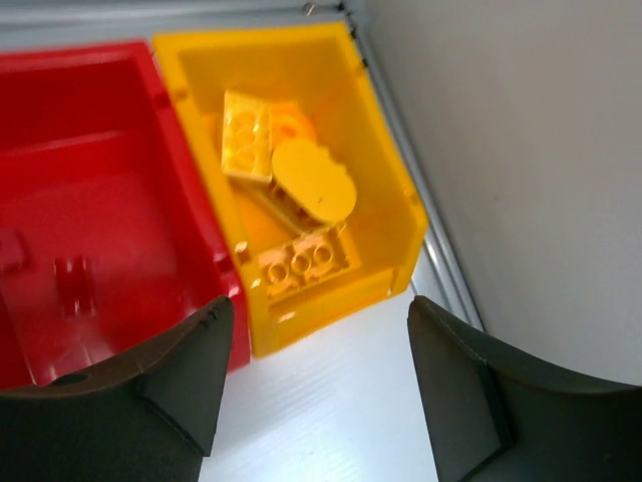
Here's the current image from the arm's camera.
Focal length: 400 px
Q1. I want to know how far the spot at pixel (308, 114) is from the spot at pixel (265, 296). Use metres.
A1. 0.162 meters

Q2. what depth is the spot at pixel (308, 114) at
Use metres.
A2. 0.302 meters

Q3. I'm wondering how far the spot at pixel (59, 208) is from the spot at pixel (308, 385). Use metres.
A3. 0.195 meters

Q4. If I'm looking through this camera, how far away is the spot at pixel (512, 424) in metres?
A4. 0.069 meters

